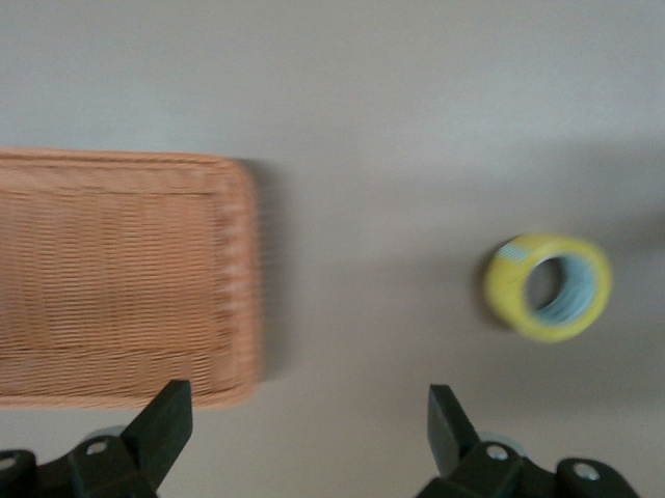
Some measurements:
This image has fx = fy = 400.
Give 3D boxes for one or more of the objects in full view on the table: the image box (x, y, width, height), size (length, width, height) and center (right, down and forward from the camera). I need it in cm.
1. yellow tape roll: [484, 233, 128, 109], [11.6, 10.9, 4.6], [22.5, 3.9, 42.7] cm

